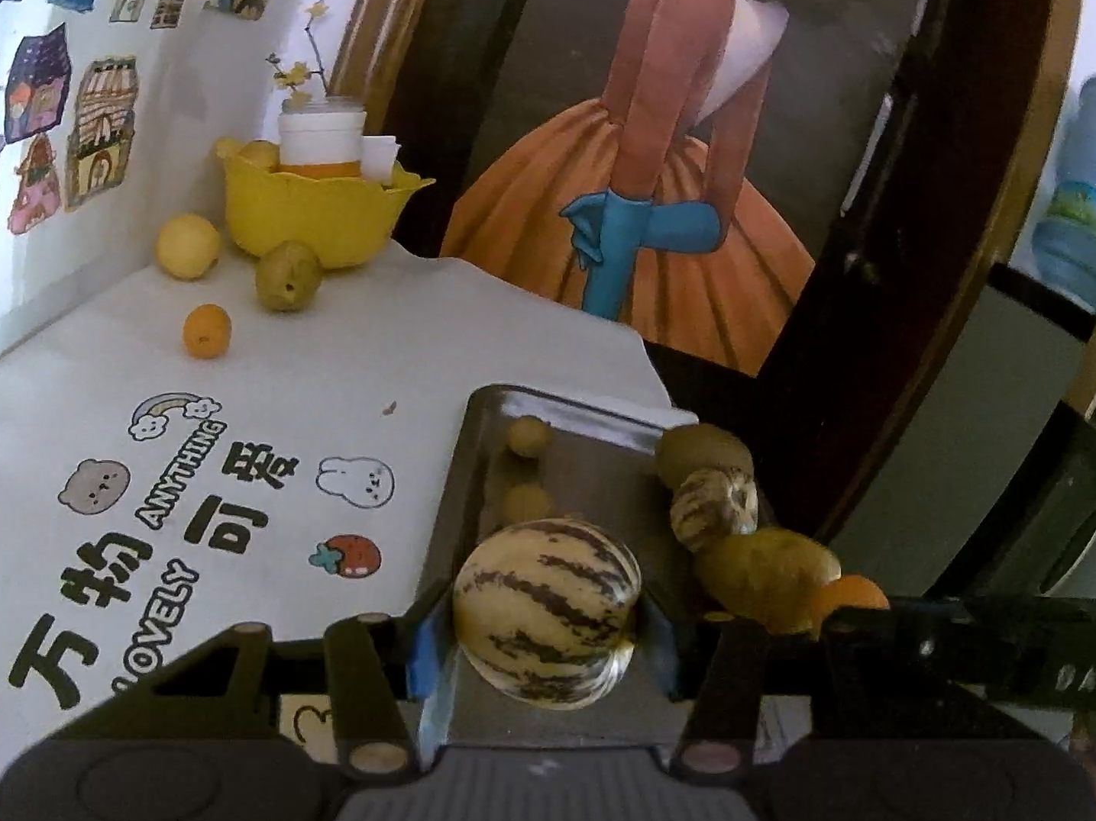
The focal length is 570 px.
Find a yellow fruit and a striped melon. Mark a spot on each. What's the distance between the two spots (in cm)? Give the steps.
Yellow fruit: at (189, 243), depth ≈ 36.6 cm
Striped melon: at (541, 603), depth ≈ 12.7 cm
Difference across the image ≈ 35.1 cm
Depth difference = 36.6 - 12.7 = 23.9 cm
Straight-line distance = sqrt(difference across the image^2 + depth difference^2) = sqrt(35.1^2 + 23.9^2) = 42.5 cm
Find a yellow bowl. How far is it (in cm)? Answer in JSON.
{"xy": [347, 218], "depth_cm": 43.6}
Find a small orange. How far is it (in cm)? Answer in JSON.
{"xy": [206, 328], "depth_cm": 29.8}
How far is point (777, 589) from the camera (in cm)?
24.2
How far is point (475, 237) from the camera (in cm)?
82.6
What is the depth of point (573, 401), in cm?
39.6
